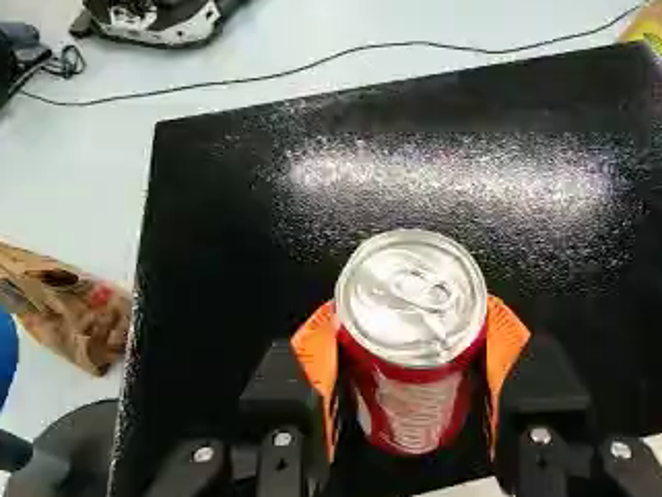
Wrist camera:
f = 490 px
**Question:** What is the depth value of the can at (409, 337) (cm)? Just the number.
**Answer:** 17.2

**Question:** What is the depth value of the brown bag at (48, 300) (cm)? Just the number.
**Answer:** 108.1

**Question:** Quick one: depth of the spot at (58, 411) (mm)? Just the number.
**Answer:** 1200

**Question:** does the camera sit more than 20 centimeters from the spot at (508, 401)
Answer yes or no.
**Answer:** No

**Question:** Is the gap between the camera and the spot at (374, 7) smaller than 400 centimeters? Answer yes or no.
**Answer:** Yes

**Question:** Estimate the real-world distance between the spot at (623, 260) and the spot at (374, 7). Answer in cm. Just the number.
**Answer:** 201.4

